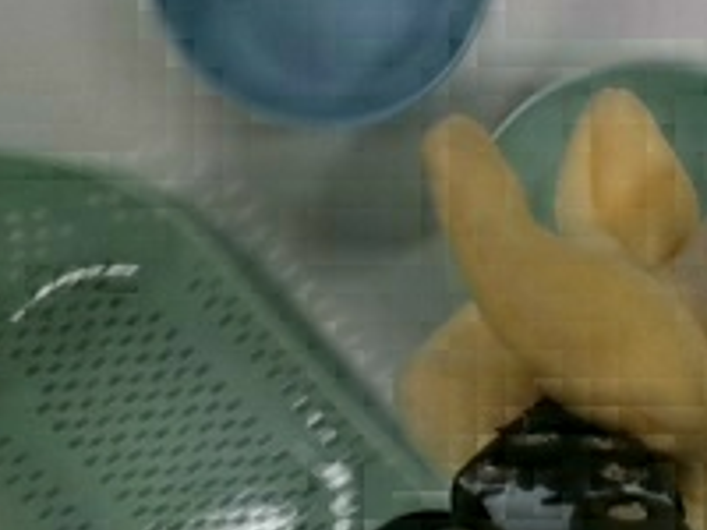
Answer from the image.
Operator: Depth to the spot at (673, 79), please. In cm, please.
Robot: Around 37.8cm.
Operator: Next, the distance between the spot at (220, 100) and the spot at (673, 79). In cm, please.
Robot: Roughly 16.4cm.
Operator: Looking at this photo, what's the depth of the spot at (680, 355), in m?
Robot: Somewhere near 0.141m.
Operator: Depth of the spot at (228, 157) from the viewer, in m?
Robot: That's 0.402m.
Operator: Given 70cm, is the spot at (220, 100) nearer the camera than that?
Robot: Yes.
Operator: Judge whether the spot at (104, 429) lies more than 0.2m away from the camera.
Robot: Yes.
